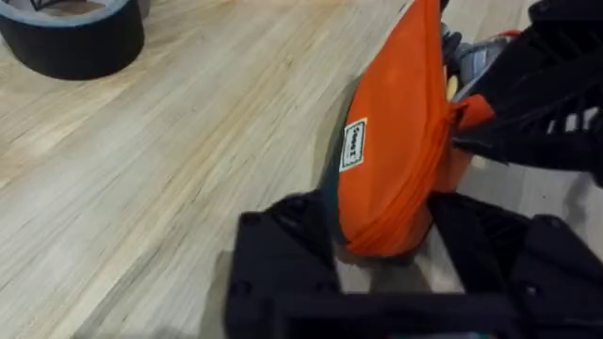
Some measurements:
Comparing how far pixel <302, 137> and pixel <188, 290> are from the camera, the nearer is pixel <188, 290>.
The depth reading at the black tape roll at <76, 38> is 0.22 m.
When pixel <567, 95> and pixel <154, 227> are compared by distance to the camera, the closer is pixel <567, 95>.
